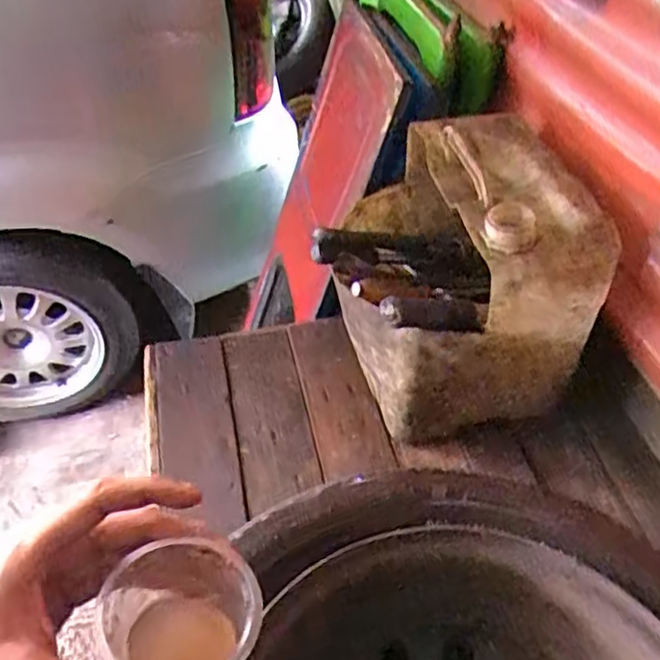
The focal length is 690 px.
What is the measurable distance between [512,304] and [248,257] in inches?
43.69

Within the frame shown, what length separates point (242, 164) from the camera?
4.829 ft

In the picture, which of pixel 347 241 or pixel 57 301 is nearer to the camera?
pixel 347 241

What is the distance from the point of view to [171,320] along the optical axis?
1.769 metres

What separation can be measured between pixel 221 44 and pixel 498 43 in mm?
676

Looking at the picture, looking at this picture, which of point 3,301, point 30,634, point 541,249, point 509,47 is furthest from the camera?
point 3,301

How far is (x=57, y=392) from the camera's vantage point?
1.758 m

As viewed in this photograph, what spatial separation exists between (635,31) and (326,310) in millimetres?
568

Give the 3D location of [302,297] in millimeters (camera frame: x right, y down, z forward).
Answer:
(-59, -68, 1454)

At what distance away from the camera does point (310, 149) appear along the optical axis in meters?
1.189

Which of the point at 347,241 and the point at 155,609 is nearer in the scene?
the point at 155,609

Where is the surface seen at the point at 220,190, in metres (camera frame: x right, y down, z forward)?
(-0.243, -0.310, 1.528)

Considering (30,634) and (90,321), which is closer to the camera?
(30,634)

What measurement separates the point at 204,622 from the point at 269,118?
4.051 feet

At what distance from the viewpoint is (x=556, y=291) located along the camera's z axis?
72.6 cm

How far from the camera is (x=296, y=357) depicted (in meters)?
1.027

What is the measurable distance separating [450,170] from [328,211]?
1.169 feet

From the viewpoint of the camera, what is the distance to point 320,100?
1.161m

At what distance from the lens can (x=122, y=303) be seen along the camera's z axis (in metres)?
1.650

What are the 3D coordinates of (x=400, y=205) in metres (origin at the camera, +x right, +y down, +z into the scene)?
(0.097, -0.171, 0.944)

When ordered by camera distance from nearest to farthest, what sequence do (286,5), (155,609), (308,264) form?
(155,609) < (308,264) < (286,5)

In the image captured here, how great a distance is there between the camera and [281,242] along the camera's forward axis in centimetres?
138.6

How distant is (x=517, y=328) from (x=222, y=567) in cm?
50.8
